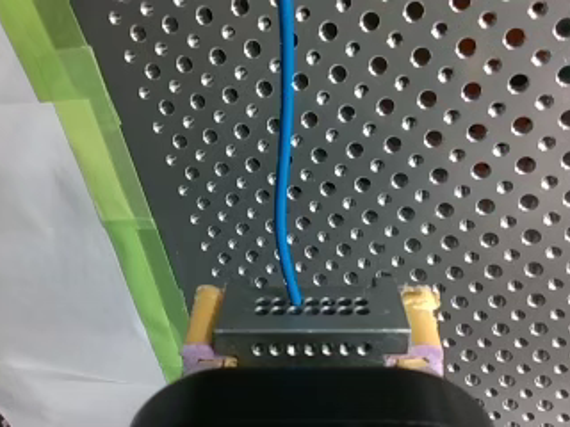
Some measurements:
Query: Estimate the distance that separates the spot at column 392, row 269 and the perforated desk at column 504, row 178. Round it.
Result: 8 cm.
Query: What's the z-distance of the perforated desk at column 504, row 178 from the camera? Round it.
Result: 26 cm.
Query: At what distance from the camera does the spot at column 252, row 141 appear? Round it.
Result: 30 cm.
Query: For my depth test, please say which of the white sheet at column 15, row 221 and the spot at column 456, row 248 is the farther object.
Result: The white sheet at column 15, row 221.
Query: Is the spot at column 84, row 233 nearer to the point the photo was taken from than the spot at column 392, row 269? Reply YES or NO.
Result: NO.
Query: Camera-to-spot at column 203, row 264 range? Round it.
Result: 35 cm.
